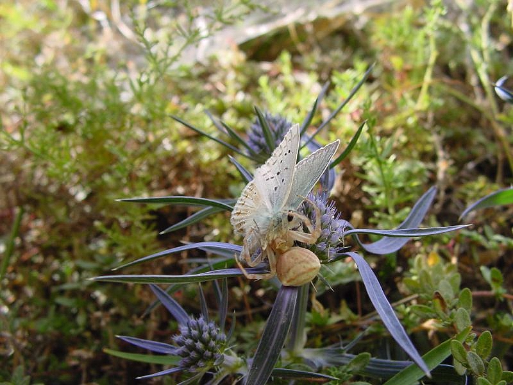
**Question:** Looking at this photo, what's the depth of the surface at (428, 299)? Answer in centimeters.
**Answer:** 10.8

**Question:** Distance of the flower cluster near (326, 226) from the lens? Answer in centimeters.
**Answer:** 9.5

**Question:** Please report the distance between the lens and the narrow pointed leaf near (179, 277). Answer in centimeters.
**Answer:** 8.5

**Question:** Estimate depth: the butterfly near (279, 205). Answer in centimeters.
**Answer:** 8.8

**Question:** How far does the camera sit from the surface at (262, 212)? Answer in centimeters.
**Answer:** 8.9

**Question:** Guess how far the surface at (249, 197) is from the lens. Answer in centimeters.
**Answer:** 8.9

